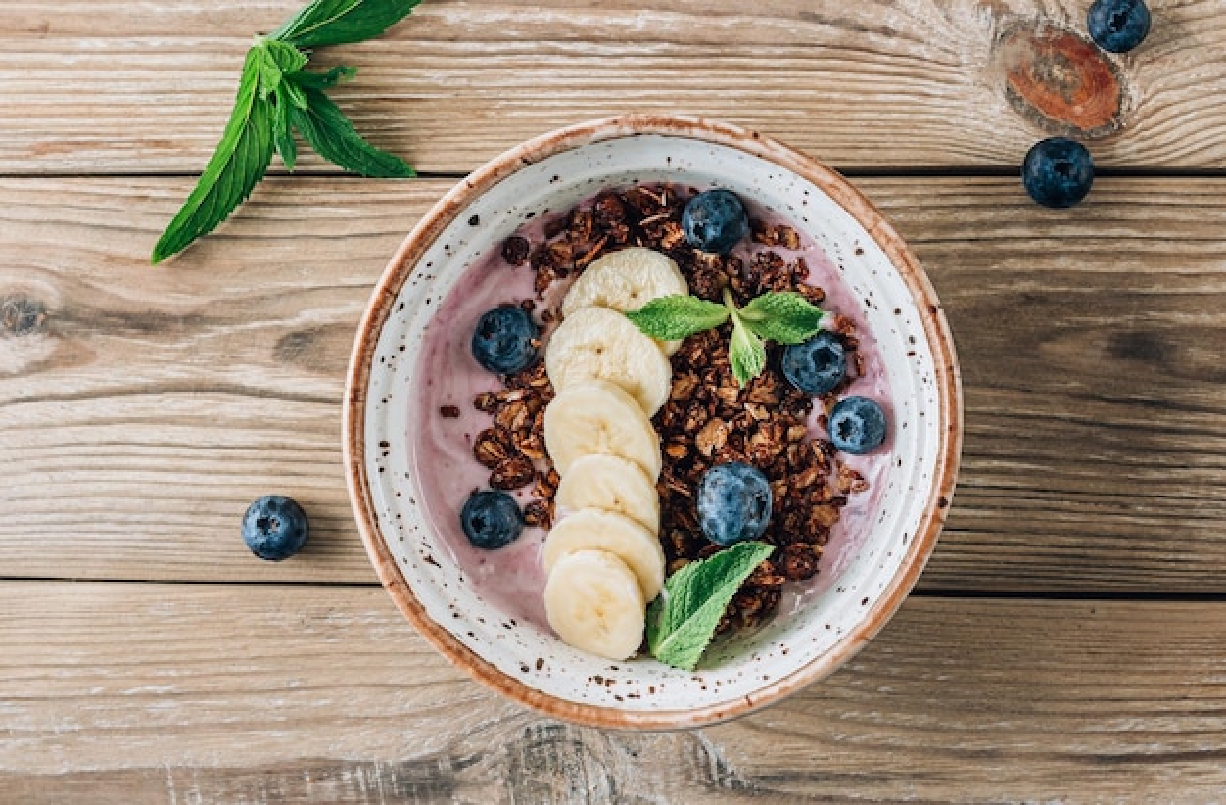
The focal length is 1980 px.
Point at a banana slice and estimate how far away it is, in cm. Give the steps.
Pixel: (627, 284)
Edges: (570, 286), (684, 281)
Apparent size = √((684 - 570)² + (286 - 281)²) = 114 px
Physical size ≈ 2.7 cm
Depth = focal length × physical size / apparent size = 1980 × 2.7 / 114 = 46.9 cm
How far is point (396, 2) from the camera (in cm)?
49.2
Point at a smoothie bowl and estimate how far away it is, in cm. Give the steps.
Pixel: (651, 422)
Edges: (375, 563), (927, 281)
Apparent size = √((927 - 375)² + (563 - 281)²) = 620 px
Physical size ≈ 14.5 cm
Depth = focal length × physical size / apparent size = 1980 × 14.5 / 620 = 46.3 cm
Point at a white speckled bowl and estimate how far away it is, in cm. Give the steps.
Pixel: (850, 568)
Edges: (351, 474), (956, 380)
Apparent size = √((956 - 351)² + (474 - 380)²) = 612 px
Physical size ≈ 13.9 cm
Depth = focal length × physical size / apparent size = 1980 × 13.9 / 612 = 45.0 cm
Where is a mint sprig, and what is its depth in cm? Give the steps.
Pixel: (745, 324)
Edges: (627, 316), (817, 328)
Apparent size = √((817 - 627)² + (328 - 316)²) = 190 px
Physical size ≈ 4.4 cm
Depth = focal length × physical size / apparent size = 1980 × 4.4 / 190 = 45.9 cm
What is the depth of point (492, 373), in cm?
48.0
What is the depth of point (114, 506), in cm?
51.7
